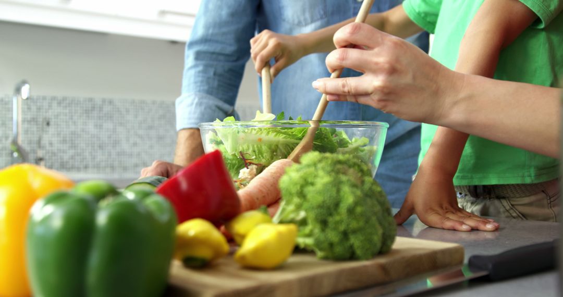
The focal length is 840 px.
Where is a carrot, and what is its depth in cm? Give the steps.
Pixel: (263, 186)
Endpoints: (240, 211), (289, 160)
Size in pixels = sqrt((289 - 240)**2 + (211 - 160)**2) = 71 px
True size ~ 8.6 cm
Depth = focal length * true size / size in pixels = 840 * 8.6 / 71 = 101.7 cm
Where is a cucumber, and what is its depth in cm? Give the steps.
Pixel: (147, 183)
Endpoints: (125, 187), (167, 178)
Size in pixels = sqrt((167 - 125)**2 + (187 - 178)**2) = 43 px
True size ~ 5.2 cm
Depth = focal length * true size / size in pixels = 840 * 5.2 / 43 = 101.6 cm
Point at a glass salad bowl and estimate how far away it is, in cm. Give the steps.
Pixel: (285, 138)
Endpoints: (204, 145), (384, 138)
Size in pixels = sqrt((384 - 204)**2 + (145 - 138)**2) = 180 px
True size ~ 25.3 cm
Depth = focal length * true size / size in pixels = 840 * 25.3 / 180 = 118.1 cm
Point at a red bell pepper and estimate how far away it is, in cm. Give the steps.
Pixel: (203, 190)
Endpoints: (159, 185), (237, 196)
Size in pixels = sqrt((237 - 159)**2 + (196 - 185)**2) = 79 px
True size ~ 8.2 cm
Depth = focal length * true size / size in pixels = 840 * 8.2 / 79 = 87.2 cm
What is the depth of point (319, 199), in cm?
83.1
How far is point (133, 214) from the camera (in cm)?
71.5
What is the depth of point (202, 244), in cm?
79.8
